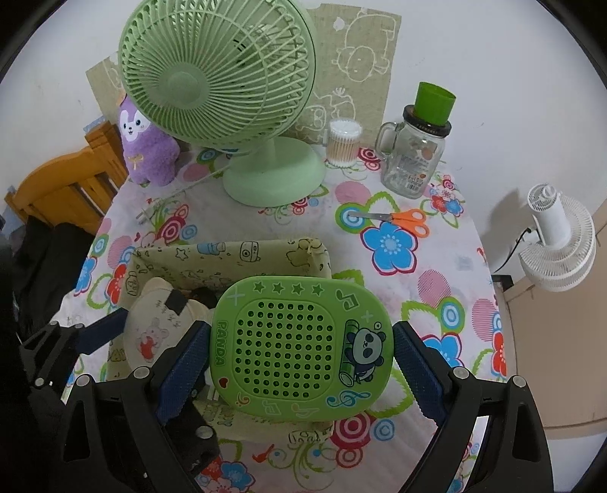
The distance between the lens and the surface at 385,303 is 267 millimetres.
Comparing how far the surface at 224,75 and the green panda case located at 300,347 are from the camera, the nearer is the green panda case located at 300,347.
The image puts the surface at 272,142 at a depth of 319 millimetres.
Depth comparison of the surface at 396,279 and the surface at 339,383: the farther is the surface at 396,279.
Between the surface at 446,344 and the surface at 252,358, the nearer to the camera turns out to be the surface at 252,358.
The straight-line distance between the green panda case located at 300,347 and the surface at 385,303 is 191 millimetres.
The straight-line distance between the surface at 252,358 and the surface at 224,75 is 198 millimetres.
